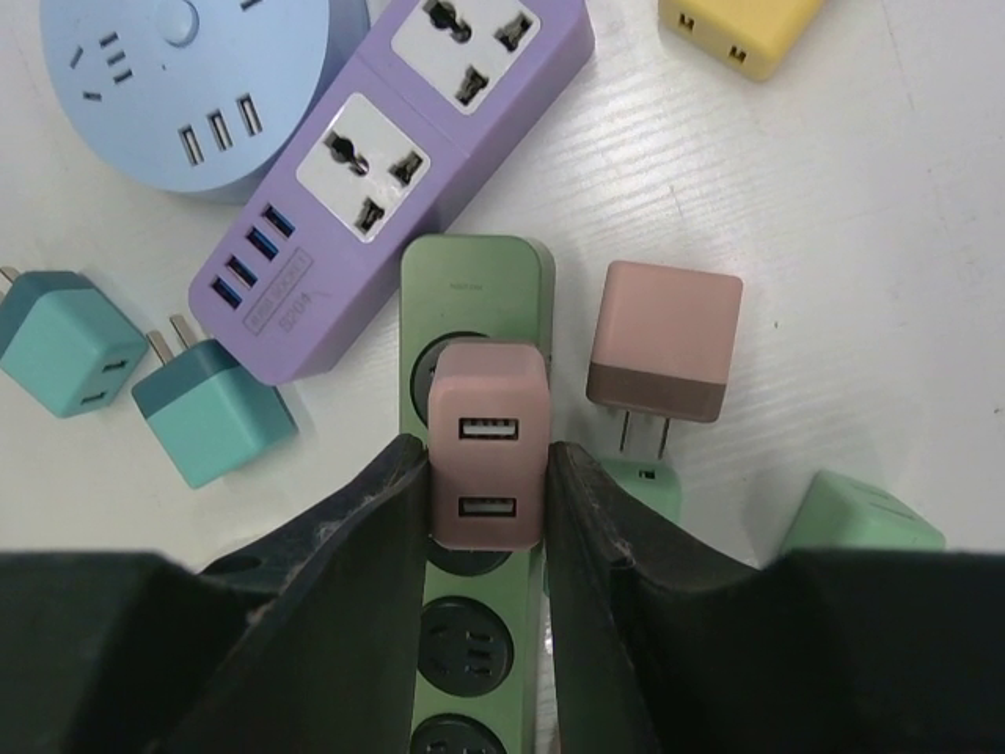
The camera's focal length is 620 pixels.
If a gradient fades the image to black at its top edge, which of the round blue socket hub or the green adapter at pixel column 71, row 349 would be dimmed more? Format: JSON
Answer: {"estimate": "the round blue socket hub"}
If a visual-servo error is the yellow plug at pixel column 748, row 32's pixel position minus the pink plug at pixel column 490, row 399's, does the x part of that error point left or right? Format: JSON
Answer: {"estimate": "right"}
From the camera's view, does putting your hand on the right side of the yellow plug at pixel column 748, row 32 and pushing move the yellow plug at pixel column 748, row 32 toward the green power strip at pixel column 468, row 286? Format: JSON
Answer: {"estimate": "yes"}
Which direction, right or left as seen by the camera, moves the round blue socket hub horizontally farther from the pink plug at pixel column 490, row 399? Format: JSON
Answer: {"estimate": "left"}
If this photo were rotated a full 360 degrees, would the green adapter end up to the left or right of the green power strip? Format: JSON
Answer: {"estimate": "left"}
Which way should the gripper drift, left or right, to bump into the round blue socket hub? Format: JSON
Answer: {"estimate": "left"}
